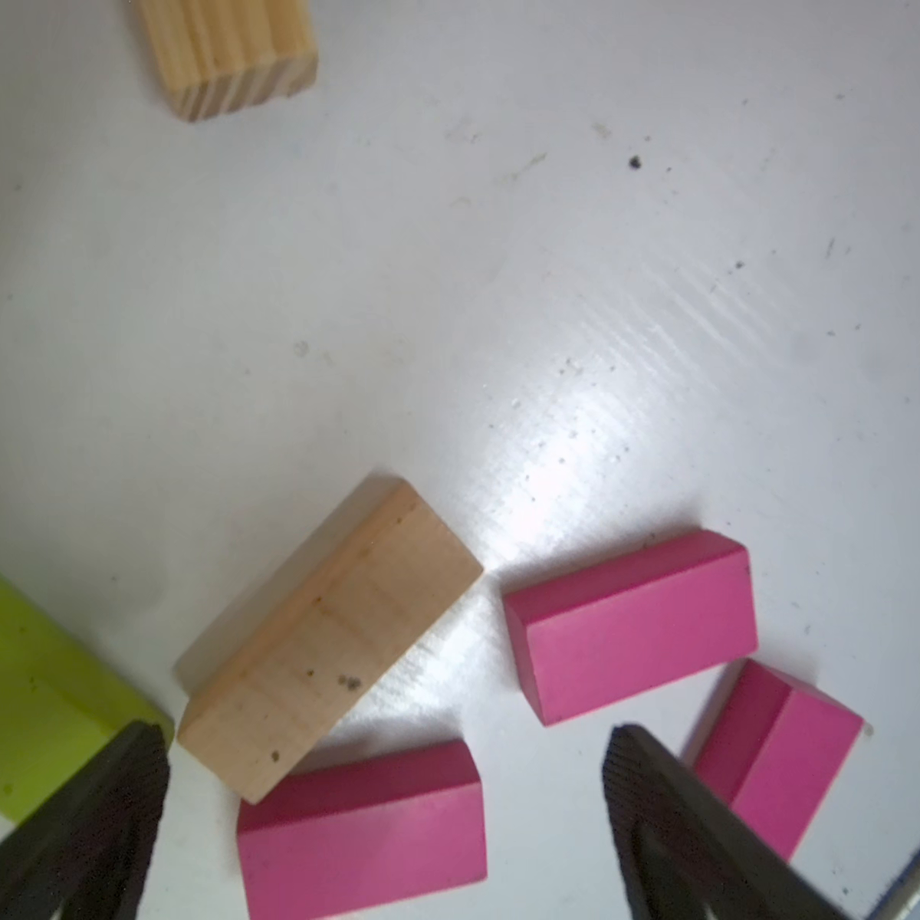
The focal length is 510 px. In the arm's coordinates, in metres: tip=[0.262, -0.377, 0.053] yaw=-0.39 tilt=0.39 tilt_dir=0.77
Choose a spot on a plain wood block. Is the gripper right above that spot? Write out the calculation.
Plain wood block: pixel (393, 576)
Going straight down, the gripper lands at: (374, 686)
Offset right in the picture ≈ 0.004 m
Offset up in the picture ≈ 0.023 m
Picture right, in the arm's axes = (cos(yaw), sin(yaw)) = (cos(-0.39), sin(-0.39)) = (0.925, -0.380)
Picture up, in the arm's axes = (-sin(yaw), cos(yaw)) = (0.380, 0.925)
Move = offset right * picture right + offset up * picture up = 0.004 * (0.925, -0.380) + 0.023 * (0.380, 0.925) = (0.012, 0.020) m
New position = tip + move = (0.262, -0.377) + (0.012, 0.020) = (0.274, -0.357) m
Distance to move = sqrt(0.012^2 + 0.020^2) = 0.023 m
Lined up (within 0.02 m)? 0.023 >= 0.02, so no
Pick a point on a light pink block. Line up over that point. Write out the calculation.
Light pink block: pixel (363, 835)
Going straight down, the gripper lands at: (374, 686)
Offset right in the picture ≈ -0.003 m
Offset up in the picture ≈ -0.035 m
Picture right, in the arm's axes = (cos(yaw), sin(yaw)) = (cos(-0.39), sin(-0.39)) = (0.925, -0.380)
Picture up, in the arm's axes = (-sin(yaw), cos(yaw)) = (0.380, 0.925)
Move = offset right * picture right + offset up * picture up = -0.003 * (0.925, -0.380) + (-0.035) * (0.380, 0.925) = (-0.016, -0.031) m
New position = tip + move = (0.262, -0.377) + (-0.016, -0.031) = (0.246, -0.408) m
Distance to move = sqrt((-0.016)^2 + (-0.031)^2) = 0.035 m
Lined up to begin with (within 0.02 m)? 0.035 >= 0.02, so no
